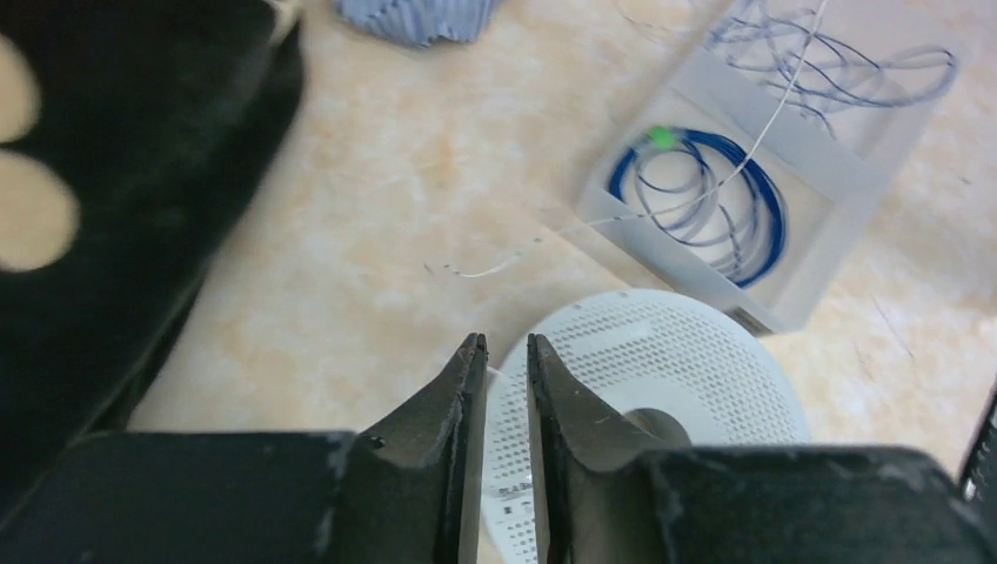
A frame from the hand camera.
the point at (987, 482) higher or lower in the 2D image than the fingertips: lower
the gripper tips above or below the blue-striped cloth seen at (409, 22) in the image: below
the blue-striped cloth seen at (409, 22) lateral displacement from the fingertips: left 0.08 m
